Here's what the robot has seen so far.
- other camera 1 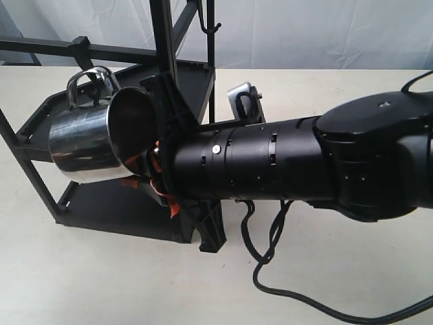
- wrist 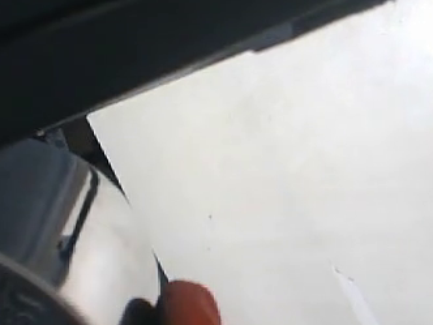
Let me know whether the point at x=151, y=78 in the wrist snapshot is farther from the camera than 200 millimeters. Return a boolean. false
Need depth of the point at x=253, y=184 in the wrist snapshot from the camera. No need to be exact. 519 millimeters
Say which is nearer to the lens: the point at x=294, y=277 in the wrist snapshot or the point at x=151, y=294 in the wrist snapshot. the point at x=151, y=294 in the wrist snapshot
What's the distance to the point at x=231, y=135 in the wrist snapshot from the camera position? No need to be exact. 513 millimeters
